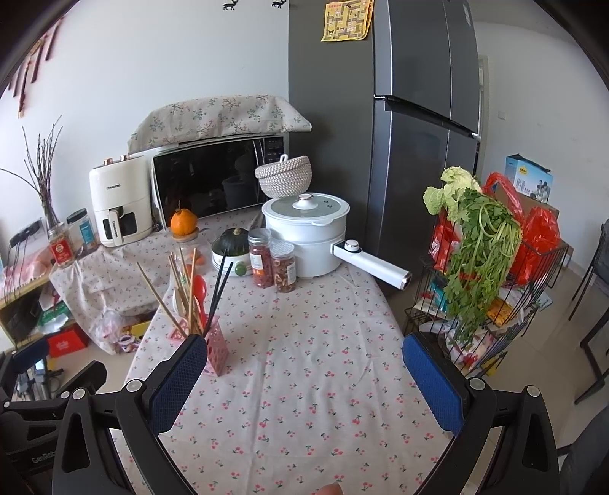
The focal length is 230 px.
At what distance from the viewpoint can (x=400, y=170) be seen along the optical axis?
658mm

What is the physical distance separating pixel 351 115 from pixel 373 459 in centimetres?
89.1

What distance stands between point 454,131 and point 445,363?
1.098 metres

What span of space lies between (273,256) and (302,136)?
667mm

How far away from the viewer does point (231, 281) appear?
0.630 m

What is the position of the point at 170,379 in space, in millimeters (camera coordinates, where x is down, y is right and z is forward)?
(42, -52, 71)

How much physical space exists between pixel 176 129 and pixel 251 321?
56.9 cm

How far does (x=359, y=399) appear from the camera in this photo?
0.349m

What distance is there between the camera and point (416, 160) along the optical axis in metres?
0.683

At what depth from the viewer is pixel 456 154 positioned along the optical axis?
2.670 ft

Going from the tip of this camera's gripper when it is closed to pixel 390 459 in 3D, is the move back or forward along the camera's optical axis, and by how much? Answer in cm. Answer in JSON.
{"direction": "forward", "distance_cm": 11.5}

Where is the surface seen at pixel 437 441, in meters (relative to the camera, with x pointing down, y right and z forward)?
(0.276, 0.208, 0.253)

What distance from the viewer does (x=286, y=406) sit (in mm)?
342

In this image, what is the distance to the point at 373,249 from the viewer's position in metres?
0.791

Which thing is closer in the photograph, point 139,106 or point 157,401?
point 157,401

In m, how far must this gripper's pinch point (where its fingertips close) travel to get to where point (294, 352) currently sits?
0.341

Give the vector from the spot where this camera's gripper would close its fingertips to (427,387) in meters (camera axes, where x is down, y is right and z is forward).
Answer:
(0.013, 0.049, -0.049)

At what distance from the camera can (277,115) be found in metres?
0.641

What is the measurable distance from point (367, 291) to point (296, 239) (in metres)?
0.224

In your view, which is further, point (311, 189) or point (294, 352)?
point (311, 189)

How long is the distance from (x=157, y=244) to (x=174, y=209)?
150 millimetres

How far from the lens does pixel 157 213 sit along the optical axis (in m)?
0.700

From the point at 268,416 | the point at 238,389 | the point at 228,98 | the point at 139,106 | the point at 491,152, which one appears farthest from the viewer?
the point at 491,152

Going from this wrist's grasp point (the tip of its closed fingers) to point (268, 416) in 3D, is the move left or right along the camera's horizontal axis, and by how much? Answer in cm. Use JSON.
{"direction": "left", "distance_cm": 6.3}

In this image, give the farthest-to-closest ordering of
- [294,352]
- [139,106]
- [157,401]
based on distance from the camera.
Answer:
[139,106]
[294,352]
[157,401]

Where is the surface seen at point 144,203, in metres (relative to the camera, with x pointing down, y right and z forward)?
(-0.222, -0.555, 0.644)

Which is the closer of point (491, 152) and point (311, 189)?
point (311, 189)
